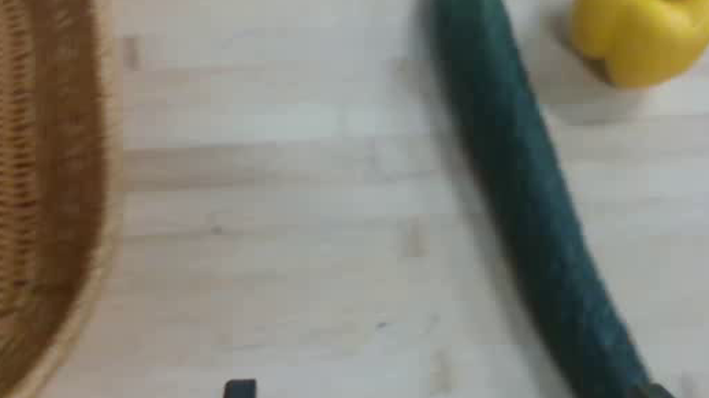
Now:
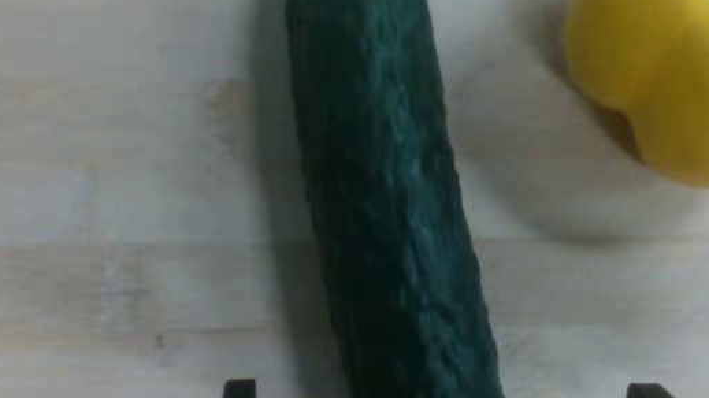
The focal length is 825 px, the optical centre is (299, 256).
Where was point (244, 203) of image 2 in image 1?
[418, 113]
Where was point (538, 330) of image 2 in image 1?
[572, 165]
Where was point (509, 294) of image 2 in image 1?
[556, 149]
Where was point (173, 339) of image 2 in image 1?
[393, 178]
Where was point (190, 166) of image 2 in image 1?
[390, 98]
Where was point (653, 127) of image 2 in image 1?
[616, 58]
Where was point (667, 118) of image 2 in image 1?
[622, 51]
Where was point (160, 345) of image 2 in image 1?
[388, 181]
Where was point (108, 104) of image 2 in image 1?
[346, 71]
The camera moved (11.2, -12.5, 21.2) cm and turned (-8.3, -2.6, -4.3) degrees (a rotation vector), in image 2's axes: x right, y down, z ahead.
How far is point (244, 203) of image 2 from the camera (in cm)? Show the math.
Same point in image 1: (418, 113)
Lens distortion: small
Corrected for the turn = (418, 113) rotated by (8.3, 2.6, 4.3) degrees = (477, -4)
Disparity in x = 477 - 244 = 233 px
Pixels from centre = 477 - 299 = 178 px
Depth = (focal length × move right - pixels from centre × move ahead) / disparity = (825 × 11.2 - 178 × 21.2) / 233 = (9240 - 3773.6) / 233 = 5466.4 / 233 = 23.5 cm
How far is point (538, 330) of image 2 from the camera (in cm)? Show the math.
Same point in image 1: (572, 165)
Lens distortion: small
Corrected for the turn = (572, 165) rotated by (8.3, 2.6, 4.3) degrees = (633, 62)
Disparity in y = 62 - 330 = -268 px
Pixels from centre = 62 - 256 = -194 px
Depth = (focal length × move down - pixels from centre × move ahead) / disparity = (825 × (-12.5) - (-194) × 21.2) / (-268) = (-10312.5 - (-4112.8)) / (-268) = -6199.7 / (-268) = 23.1 cm
